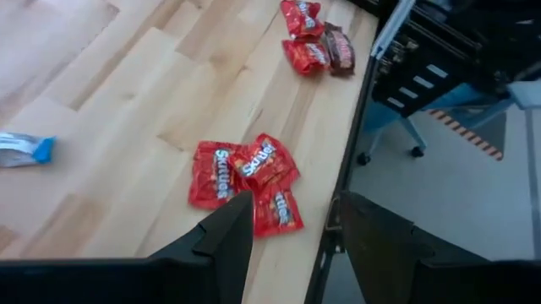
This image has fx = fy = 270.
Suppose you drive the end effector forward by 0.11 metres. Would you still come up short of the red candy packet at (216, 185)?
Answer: Yes.
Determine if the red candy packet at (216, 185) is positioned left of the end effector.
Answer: Yes.
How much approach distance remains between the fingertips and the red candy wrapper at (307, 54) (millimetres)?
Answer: Approximately 350 millimetres.
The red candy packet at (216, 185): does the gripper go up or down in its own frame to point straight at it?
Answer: Go down.
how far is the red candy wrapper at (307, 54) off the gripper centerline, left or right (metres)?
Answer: It's 0.041 metres to the right.
